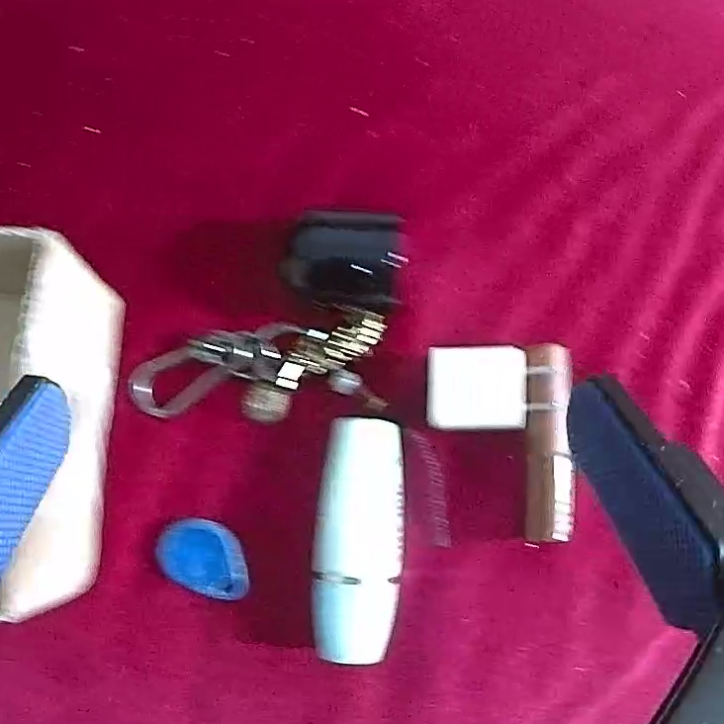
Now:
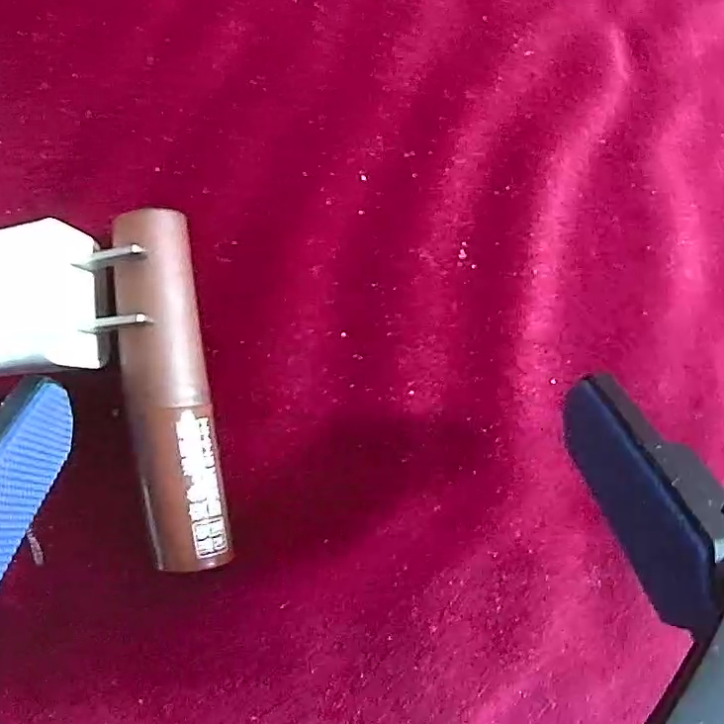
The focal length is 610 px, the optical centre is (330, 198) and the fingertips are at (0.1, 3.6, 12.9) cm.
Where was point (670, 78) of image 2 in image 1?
out of view
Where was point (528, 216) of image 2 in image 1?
[716, 366]
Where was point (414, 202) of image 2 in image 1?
[666, 352]
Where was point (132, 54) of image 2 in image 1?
[524, 237]
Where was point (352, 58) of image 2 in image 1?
[643, 263]
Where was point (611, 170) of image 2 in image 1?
out of view
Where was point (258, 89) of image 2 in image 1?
[594, 275]
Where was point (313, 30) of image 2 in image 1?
[623, 241]
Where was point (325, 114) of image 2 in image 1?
[627, 296]
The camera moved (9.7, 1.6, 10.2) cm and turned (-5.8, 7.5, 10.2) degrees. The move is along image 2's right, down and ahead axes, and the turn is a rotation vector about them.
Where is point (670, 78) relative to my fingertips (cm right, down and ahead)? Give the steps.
Same point in image 1: out of view, so can't triangulate
Depth ~ 15.7 cm
Right of the camera ~ 10.0 cm
Down from the camera ~ -3.5 cm
From the fingertips = (right, down, depth) - fingertips = (10.0, -3.5, 15.7) - (0.1, 3.6, 12.9) = (9.9, -7.1, 2.8) cm
Between the fingers? no
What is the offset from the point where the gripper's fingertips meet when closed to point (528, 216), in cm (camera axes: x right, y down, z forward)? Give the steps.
Same point in image 1: (716, 366)
Lens distortion: too large to triangulate
Depth ~ 13.9 cm
Right of the camera ~ 4.7 cm
Down from the camera ~ 0.4 cm
From the fingertips = (right, down, depth) - fingertips = (4.7, 0.4, 13.9) - (0.1, 3.6, 12.9) = (4.6, -3.2, 1.0) cm
Between the fingers? no
